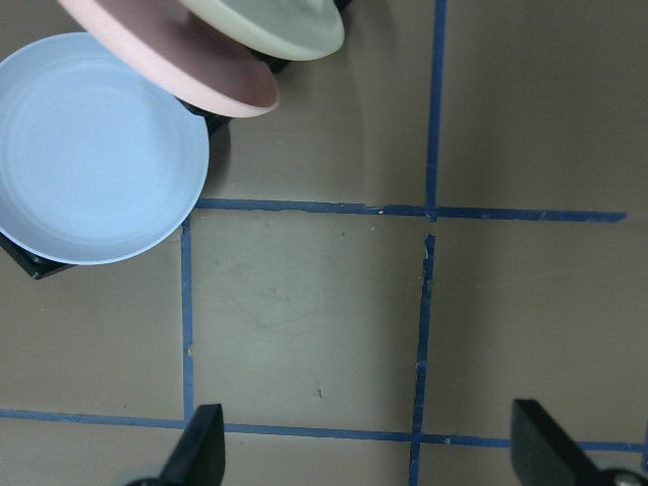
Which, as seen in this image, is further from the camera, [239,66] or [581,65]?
[581,65]

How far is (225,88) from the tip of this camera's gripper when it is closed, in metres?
0.218

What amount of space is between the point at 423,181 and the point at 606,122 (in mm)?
175

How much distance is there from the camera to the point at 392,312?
0.472m

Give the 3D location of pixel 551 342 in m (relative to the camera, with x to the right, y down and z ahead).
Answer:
(0.225, 0.098, 0.471)

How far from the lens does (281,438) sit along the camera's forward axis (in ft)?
1.642

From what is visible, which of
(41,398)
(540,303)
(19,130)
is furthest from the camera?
(41,398)

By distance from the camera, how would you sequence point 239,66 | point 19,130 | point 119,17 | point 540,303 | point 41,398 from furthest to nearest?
point 41,398, point 540,303, point 19,130, point 239,66, point 119,17

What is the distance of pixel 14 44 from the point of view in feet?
1.449

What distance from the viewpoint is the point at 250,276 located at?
18.56 inches

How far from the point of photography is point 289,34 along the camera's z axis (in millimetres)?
301

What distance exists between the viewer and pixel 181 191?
0.420 metres

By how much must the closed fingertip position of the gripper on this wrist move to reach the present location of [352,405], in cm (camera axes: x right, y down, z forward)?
(1.5, 11.1, 33.1)

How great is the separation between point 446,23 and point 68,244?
39.1 cm

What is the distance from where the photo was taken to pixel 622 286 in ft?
1.503

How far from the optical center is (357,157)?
447 millimetres

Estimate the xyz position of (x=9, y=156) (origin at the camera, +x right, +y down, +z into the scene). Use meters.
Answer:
(-0.280, -0.078, 0.414)

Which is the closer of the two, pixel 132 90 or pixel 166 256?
pixel 132 90

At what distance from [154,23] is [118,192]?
0.673 ft

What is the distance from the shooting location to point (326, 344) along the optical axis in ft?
1.577

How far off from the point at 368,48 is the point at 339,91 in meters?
0.046

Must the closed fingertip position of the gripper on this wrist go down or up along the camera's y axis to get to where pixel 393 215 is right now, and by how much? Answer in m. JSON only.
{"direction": "up", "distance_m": 0.086}

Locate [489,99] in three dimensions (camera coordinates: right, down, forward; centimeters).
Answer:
(15.0, -13.4, 43.3)

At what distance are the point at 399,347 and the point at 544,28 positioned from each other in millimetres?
328

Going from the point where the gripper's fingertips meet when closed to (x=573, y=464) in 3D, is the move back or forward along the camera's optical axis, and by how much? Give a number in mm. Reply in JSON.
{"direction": "back", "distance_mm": 49}

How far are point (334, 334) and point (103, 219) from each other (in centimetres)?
24.6
